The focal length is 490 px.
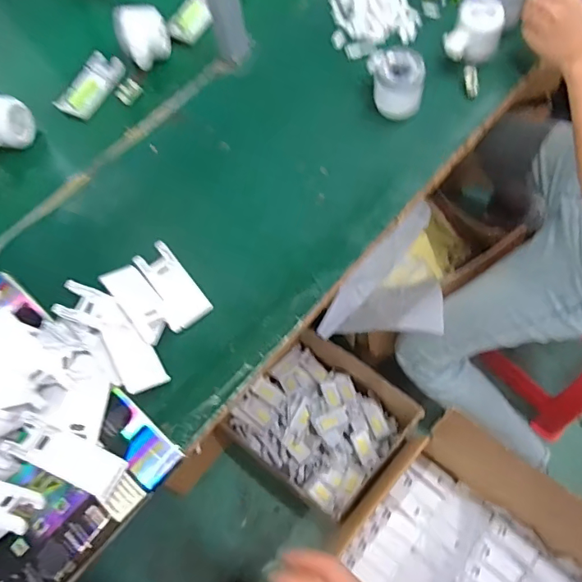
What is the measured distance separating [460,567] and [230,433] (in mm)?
560

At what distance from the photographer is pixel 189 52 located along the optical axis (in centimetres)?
76.1

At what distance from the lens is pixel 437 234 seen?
3.561 feet

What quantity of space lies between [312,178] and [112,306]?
273 mm

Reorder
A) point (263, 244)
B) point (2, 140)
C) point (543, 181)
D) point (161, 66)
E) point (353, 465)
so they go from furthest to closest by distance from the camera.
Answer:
1. point (353, 465)
2. point (543, 181)
3. point (161, 66)
4. point (2, 140)
5. point (263, 244)

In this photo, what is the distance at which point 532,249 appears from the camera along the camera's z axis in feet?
2.646

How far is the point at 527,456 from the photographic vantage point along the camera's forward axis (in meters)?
0.965

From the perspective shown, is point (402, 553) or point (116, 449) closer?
point (116, 449)

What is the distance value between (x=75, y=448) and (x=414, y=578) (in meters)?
0.764

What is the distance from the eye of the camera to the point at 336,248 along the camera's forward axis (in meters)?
0.564

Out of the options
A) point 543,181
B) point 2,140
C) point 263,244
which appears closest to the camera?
point 263,244

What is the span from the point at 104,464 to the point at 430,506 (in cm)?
73.8

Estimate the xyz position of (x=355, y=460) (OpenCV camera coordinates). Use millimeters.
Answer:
(141, 363, 1020)

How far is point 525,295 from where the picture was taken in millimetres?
777

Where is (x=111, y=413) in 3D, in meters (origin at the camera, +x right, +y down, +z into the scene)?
(-0.182, 0.127, 0.515)

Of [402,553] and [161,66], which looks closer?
[161,66]

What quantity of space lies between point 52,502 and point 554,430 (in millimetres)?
1025

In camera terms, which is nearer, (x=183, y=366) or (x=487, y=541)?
(x=183, y=366)

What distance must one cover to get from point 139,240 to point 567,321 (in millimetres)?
647

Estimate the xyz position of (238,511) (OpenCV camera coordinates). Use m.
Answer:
(-0.120, 0.520, 1.134)

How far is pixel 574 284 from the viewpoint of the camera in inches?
28.74

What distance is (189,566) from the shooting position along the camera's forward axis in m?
1.080

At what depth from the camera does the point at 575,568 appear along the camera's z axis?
879mm
